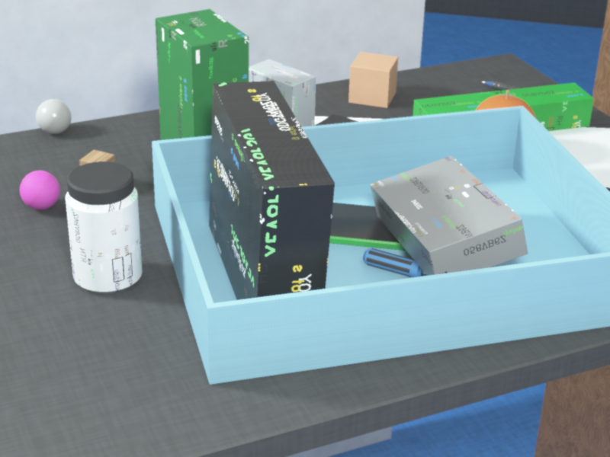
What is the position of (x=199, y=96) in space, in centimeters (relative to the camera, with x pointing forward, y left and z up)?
(116.7, 10.7, 13.4)

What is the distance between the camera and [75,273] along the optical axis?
104.3 centimetres

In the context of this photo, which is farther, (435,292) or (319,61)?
(319,61)

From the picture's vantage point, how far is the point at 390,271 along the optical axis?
107.8 cm

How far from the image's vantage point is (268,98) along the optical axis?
3.419 ft

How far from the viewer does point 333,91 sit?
144.6cm

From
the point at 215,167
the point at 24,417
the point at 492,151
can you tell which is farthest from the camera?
the point at 492,151

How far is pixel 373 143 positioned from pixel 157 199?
0.765ft

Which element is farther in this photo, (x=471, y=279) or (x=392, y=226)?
(x=392, y=226)

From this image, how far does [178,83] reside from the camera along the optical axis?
1.188 m

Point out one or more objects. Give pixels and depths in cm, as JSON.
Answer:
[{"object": "ball", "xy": [53, 116], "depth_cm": 130.0}]

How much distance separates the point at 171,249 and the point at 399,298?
0.255 metres

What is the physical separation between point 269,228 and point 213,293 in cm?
15.3

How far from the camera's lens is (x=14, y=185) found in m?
1.218

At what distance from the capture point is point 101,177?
3.311ft

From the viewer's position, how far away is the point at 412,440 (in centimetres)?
223.3

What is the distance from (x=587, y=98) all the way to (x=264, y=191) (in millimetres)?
595

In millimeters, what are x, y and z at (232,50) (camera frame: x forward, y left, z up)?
(1162, 73, 180)
